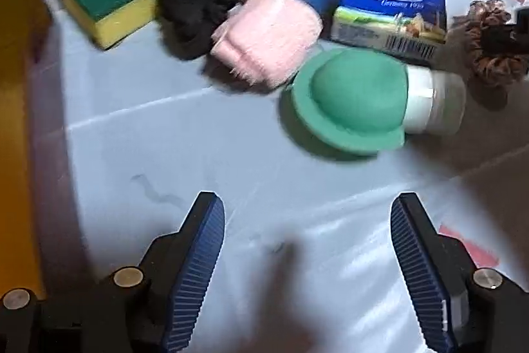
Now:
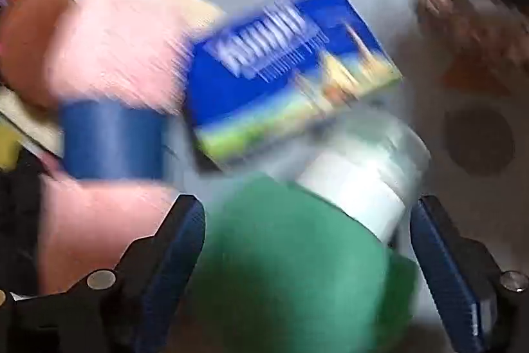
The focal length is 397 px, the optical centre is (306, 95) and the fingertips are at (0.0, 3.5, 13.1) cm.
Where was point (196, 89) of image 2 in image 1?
out of view
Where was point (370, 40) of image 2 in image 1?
[443, 21]
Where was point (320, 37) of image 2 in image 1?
[420, 6]
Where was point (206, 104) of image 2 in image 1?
out of view
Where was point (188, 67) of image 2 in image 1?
out of view
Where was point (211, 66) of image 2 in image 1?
out of view
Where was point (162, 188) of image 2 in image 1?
[316, 21]
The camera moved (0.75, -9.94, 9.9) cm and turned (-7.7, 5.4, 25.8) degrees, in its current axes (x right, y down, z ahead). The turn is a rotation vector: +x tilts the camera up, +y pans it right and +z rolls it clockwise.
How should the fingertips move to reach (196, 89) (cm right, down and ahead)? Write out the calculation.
Same point in image 1: out of view, so can't triangulate
Depth ≈ 14.0 cm
Right of the camera = (x - centre x) * depth / focal length = (196 - 306) * 14.0 / 397 = -3.9 cm
Down from the camera = (y - centre y) * depth / focal length = (89 - 95) * 14.0 / 397 = -0.2 cm
From the fingertips = (right, down, depth) - fingertips = (-3.9, -0.2, 14.0) - (0.0, 3.5, 13.1) = (-3.9, -3.7, 0.9) cm
Would closing now pinch that exact spot? no
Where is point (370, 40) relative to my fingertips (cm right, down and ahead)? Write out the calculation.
Same point in image 1: (443, 21)
Lens distortion: too large to triangulate
Depth ≈ 14.5 cm
Right of the camera = (x - centre x) * depth / focal length = (370 - 306) * 14.5 / 397 = 2.3 cm
Down from the camera = (y - centre y) * depth / focal length = (40 - 95) * 14.5 / 397 = -2.0 cm
From the fingertips = (right, down, depth) - fingertips = (2.3, -2.0, 14.5) - (0.0, 3.5, 13.1) = (2.3, -5.5, 1.4) cm
Would closing now pinch that exact spot? no
